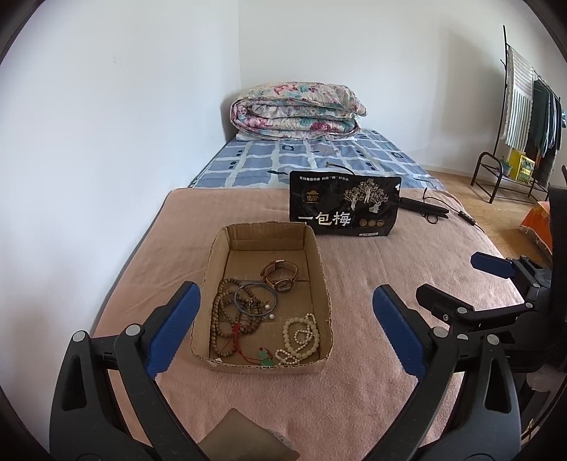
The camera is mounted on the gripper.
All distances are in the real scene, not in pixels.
A straight line from point <191, 233> to point <254, 123> would be 31.9in long.
The estimated depth of point <254, 123> from the camera is 42.1in.
Between point <261, 164> and point <191, 233>, the one closer to the camera is point <191, 233>.
Comparing how far point <103, 193> and point <442, 121> are from the camera, the nearer is point <103, 193>.
Measured in 3D, the distance from point <261, 164> to point <369, 334> is 28.4in.
Point <369, 334> has a depth from the camera of 11.2in.
